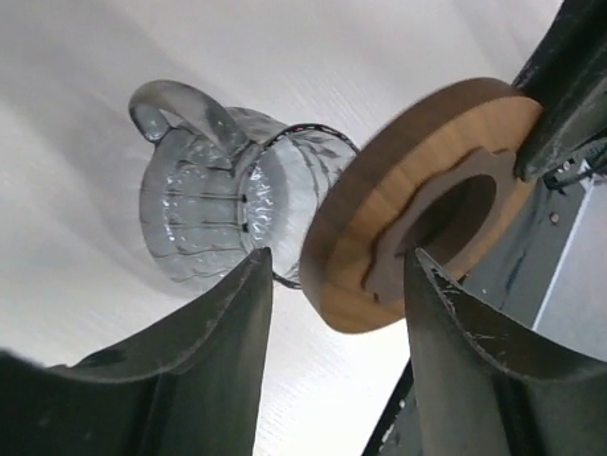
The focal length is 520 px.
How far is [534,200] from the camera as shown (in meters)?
0.504

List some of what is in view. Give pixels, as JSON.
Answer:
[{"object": "clear ribbed glass dripper", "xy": [201, 200]}, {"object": "round wooden ring", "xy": [380, 234]}]

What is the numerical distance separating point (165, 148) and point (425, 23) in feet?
0.837

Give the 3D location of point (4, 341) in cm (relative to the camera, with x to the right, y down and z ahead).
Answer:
(-14.1, 5.3, 25.9)

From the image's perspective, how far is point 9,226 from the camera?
0.841 feet

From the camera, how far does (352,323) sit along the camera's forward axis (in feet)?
0.611

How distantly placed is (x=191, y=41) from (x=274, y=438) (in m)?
0.256

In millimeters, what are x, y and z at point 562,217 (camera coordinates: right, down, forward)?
(280, -11, 537)

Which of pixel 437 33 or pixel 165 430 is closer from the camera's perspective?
pixel 165 430

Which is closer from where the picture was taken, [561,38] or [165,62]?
[561,38]

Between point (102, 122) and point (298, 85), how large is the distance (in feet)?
0.421

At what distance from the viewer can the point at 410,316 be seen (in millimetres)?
136

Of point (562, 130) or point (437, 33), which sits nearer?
point (562, 130)

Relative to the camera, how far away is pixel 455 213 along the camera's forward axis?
0.191m

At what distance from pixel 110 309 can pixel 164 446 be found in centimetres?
23.8

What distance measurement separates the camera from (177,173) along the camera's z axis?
0.259 m

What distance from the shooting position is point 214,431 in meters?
0.086

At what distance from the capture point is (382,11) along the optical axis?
38.2 cm
